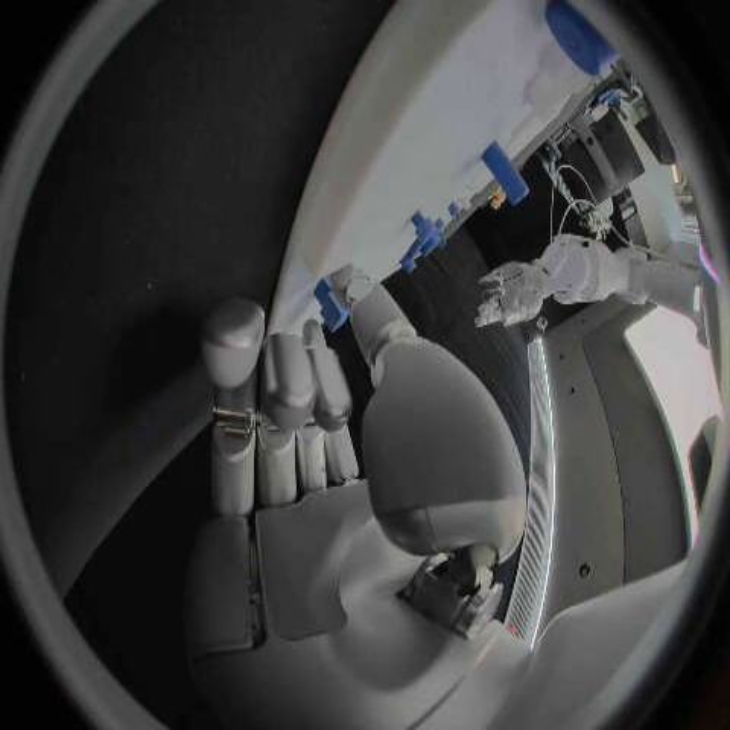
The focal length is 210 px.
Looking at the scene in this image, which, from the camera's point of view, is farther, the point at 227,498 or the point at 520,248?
the point at 520,248

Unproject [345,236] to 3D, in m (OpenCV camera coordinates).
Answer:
(-0.005, -0.040, 0.074)

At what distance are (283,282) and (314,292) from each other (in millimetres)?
36

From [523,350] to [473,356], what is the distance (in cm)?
177.2

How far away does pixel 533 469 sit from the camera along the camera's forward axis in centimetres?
131.7

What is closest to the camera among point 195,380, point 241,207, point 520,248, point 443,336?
point 241,207

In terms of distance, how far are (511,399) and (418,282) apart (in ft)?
4.020

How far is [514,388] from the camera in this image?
1634 mm

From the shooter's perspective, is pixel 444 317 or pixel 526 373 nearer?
pixel 444 317

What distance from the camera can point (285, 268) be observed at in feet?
0.304

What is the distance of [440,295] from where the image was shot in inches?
48.49

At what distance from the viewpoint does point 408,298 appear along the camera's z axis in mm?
1009

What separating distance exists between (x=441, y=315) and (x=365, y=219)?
1.207 metres

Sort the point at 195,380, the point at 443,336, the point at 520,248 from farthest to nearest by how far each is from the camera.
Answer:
the point at 520,248, the point at 443,336, the point at 195,380

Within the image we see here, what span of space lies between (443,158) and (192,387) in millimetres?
170

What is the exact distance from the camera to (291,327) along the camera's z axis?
0.152 meters

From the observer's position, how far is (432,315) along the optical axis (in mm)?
1098

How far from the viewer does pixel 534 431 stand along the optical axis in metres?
1.552

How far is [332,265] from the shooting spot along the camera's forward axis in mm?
88

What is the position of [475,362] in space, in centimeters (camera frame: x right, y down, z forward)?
(77.1, -1.4, 123.6)

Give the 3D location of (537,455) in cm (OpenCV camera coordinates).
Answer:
(161.7, 65.5, 137.1)

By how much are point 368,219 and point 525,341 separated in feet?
10.850

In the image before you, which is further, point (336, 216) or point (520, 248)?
point (520, 248)
